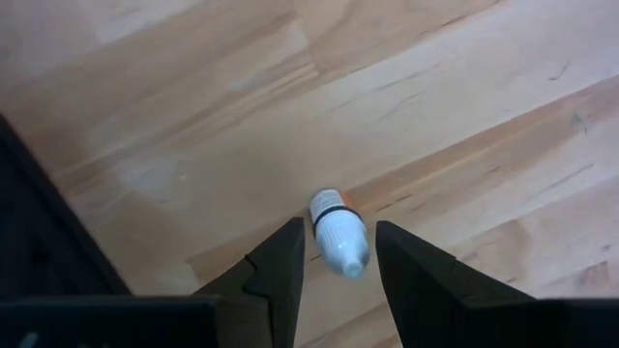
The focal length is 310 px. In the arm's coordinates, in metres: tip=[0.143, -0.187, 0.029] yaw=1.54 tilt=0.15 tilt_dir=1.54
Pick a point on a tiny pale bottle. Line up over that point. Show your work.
Tiny pale bottle: at (338, 237)
Where the gripper would land: (341, 231)
Error right in the image ≈ -0.003 m
Error up in the image ≈ 0.005 m
Image right, in the arm's axes = (cos(yaw), sin(yaw)) = (cos(1.54), sin(1.54)) = (0.031, 1.000)
Image up, in the arm's axes = (-sin(yaw), cos(yaw)) = (-1.000, 0.031)
Move = error right · image right + error up · image up = -0.003 · (0.031, 1.000) + 0.005 · (-1.000, 0.031) = (-0.005, -0.003) m
Goal = tip + move = (0.143, -0.187) + (-0.005, -0.003) = (0.138, -0.190) m
Distance to move = √((-0.005)² + (-0.003)²) = 0.006 m
Lined up before the move (within 0.02 m)? 0.006 < 0.02, so yes
